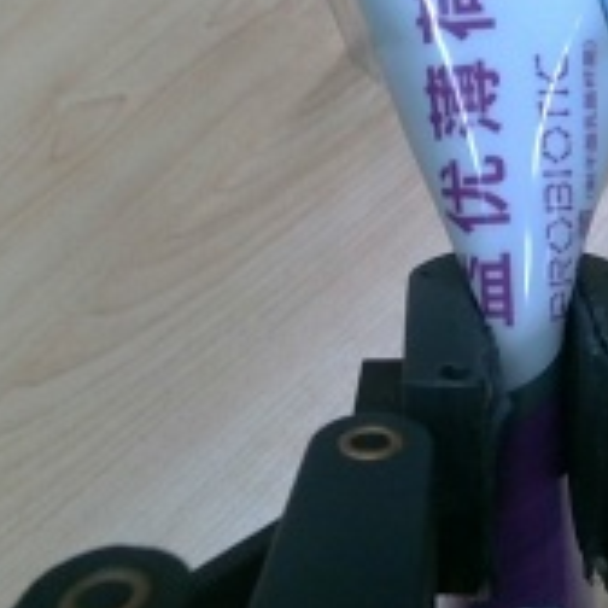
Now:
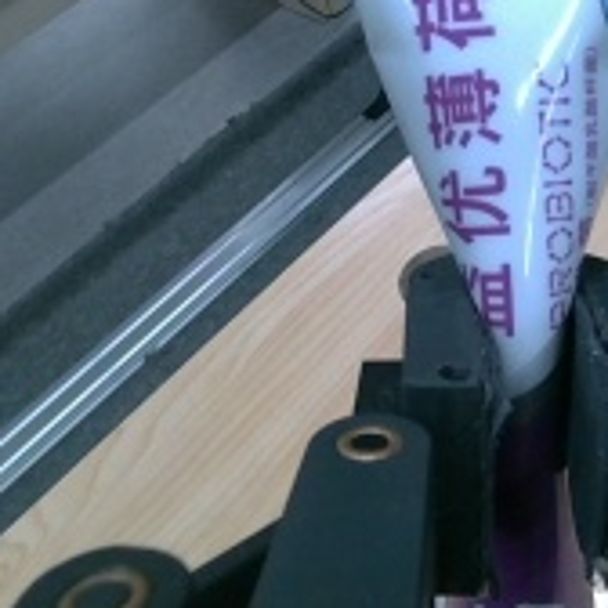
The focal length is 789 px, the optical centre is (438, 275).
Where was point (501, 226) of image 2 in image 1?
moved
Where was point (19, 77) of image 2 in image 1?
out of view
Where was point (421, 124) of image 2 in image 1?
moved
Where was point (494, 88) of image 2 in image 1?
moved
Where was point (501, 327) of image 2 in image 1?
moved
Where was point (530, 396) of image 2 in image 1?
moved
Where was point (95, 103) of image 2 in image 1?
out of view
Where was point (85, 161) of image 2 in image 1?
out of view
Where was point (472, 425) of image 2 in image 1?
on the gripper
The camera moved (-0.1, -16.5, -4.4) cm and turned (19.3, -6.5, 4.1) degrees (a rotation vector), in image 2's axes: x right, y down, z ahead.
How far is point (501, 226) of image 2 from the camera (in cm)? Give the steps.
In image 1: it moved, so can't triangulate
Estimated depth ≈ 8.4 cm
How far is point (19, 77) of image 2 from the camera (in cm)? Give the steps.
In image 1: out of view, so can't triangulate
Estimated depth ≈ 172.6 cm
